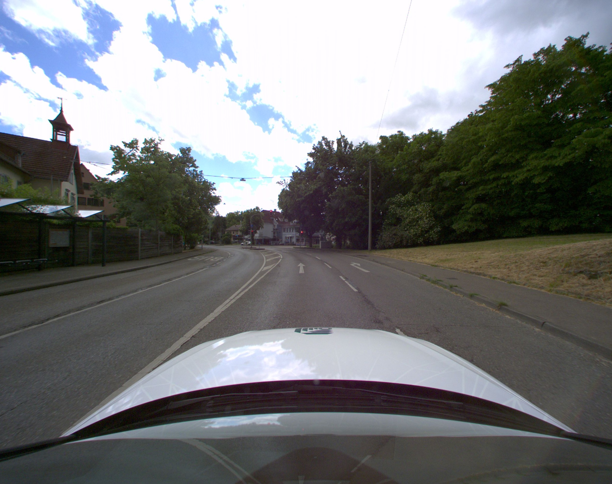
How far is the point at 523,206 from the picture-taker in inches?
729

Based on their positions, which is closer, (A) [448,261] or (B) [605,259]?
(B) [605,259]

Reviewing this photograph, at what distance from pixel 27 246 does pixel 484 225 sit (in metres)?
29.4

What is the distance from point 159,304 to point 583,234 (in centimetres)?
2436

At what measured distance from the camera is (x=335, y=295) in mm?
6466

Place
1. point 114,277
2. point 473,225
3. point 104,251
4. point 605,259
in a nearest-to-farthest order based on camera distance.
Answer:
1. point 605,259
2. point 114,277
3. point 104,251
4. point 473,225

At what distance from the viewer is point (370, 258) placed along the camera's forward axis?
17031 millimetres

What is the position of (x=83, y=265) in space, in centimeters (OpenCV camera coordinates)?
(-1170, 124, 1184)

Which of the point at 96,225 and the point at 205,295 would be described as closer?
the point at 205,295

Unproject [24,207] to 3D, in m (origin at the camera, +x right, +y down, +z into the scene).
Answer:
(-10.10, -1.16, 8.09)

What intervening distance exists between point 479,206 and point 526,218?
328 centimetres

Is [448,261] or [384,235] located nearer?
[448,261]

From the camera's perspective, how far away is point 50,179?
2398cm

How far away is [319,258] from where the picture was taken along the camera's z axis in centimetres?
1892

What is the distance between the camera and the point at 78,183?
30.8 meters

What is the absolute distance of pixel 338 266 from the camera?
13045 mm

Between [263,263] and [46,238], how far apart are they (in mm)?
10333

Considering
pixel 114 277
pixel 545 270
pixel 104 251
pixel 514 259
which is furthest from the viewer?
pixel 104 251

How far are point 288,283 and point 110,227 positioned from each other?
1208 centimetres

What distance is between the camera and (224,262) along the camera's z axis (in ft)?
55.5

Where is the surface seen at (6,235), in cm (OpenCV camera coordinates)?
(-1191, -21, 897)

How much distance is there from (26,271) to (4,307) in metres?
6.50

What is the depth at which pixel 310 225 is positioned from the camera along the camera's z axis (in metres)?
41.6
